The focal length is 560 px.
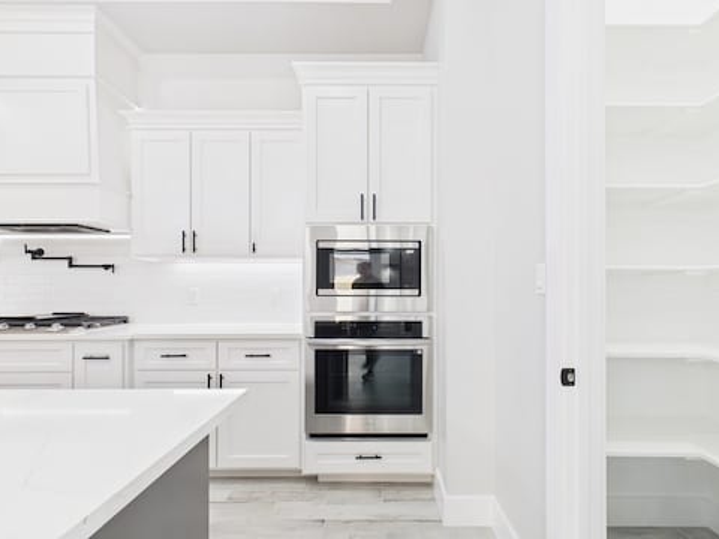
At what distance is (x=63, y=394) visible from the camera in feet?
4.81

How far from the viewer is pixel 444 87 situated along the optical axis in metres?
2.75

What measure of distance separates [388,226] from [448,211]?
1.63ft

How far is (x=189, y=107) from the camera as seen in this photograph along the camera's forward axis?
3.86 meters

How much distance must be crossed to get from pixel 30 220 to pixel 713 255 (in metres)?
3.54

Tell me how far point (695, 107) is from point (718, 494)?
5.67 feet

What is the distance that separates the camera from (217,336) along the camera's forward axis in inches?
127

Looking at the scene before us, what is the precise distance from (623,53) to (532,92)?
788 millimetres

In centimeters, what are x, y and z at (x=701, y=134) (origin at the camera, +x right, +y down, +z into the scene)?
(151, -60, 243)

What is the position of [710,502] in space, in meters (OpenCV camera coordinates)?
(1.62, 1.07, 2.53)

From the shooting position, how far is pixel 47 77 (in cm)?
327

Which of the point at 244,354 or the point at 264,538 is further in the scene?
the point at 244,354

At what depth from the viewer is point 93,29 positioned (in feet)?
10.7

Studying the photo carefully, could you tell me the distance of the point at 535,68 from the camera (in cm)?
192

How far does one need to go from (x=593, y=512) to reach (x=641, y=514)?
136 cm

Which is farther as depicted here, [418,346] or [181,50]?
[181,50]

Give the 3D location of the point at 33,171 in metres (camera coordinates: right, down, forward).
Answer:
(-1.85, -0.56, 3.26)

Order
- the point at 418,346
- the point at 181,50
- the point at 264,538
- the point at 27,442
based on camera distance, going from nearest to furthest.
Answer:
the point at 27,442
the point at 264,538
the point at 418,346
the point at 181,50

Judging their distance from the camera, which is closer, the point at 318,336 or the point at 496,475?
the point at 496,475

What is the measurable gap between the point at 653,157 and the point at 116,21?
3070 mm

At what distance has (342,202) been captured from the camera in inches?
124

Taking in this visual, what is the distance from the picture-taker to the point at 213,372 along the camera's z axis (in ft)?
10.6

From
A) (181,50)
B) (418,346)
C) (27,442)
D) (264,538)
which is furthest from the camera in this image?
(181,50)
